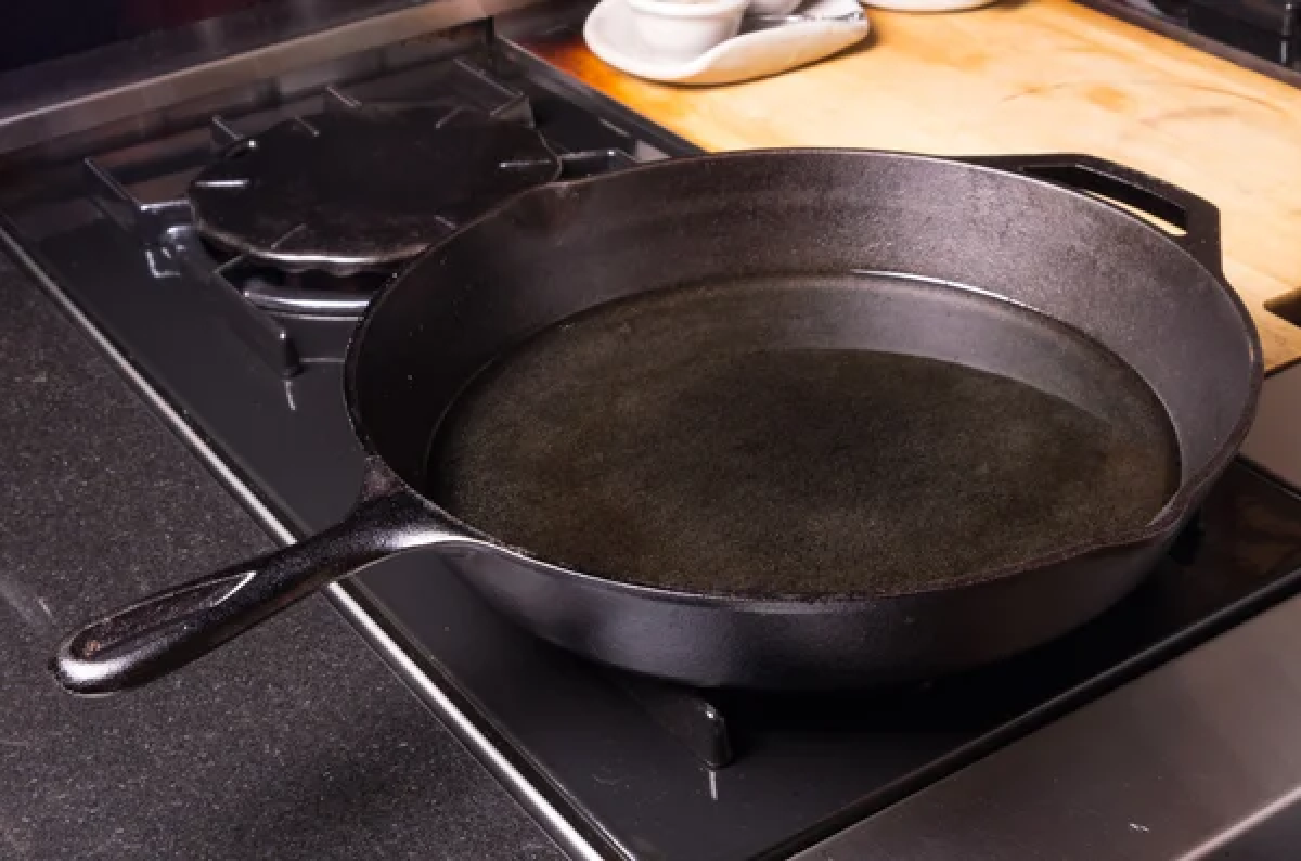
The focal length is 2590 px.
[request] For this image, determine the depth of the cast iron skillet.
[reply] 94.4 centimetres
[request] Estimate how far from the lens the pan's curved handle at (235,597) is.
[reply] 74.5 centimetres
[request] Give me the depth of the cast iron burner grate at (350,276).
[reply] 102.6 centimetres
